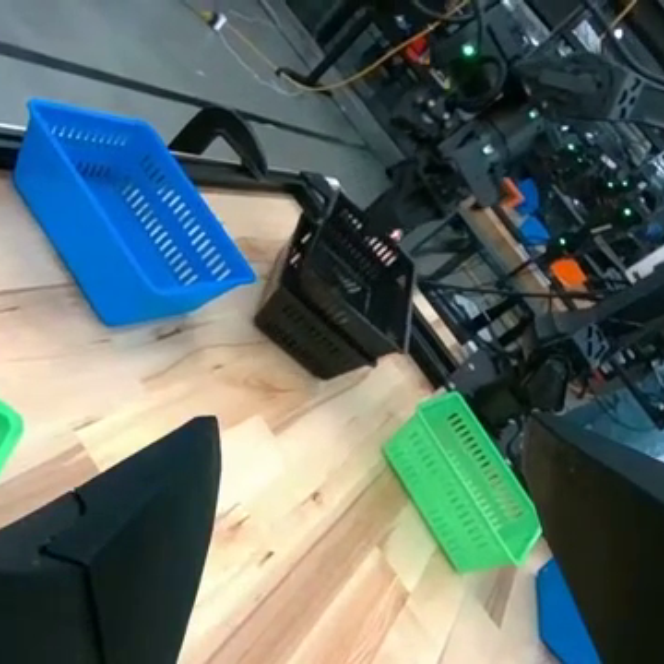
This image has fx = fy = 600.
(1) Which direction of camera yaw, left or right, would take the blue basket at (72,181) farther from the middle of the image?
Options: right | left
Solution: right
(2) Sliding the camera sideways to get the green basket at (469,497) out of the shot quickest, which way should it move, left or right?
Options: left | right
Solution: left
